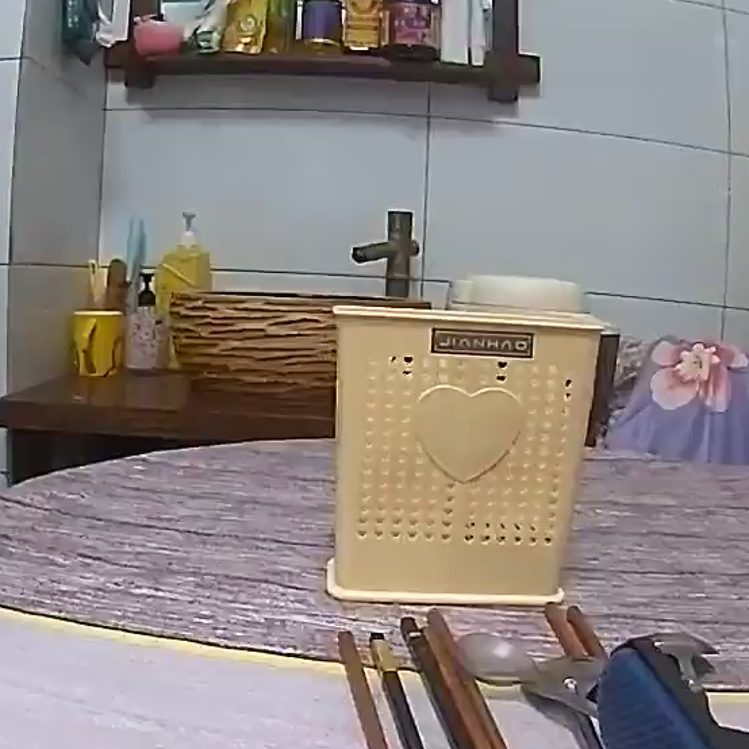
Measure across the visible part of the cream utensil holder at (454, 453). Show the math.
Physical span ≈ 13.2 cm
Opposite edges: (335, 452), (581, 460)
Apparent span = √((581 − 335)² + (460 − 452)²) = 246 px
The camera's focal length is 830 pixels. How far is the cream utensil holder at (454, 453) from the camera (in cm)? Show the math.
Distance from the camera = focal length × physical span ÷ apparent span = 830 × 13.2 ÷ 246 = 44.5 cm
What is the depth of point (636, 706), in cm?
9.3
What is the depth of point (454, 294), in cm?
102.6
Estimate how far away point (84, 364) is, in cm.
134.3
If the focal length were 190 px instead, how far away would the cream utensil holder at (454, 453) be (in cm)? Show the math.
Distance from the camera = focal length × physical span ÷ apparent span = 190 × 13.2 ÷ 246 = 10.2 cm
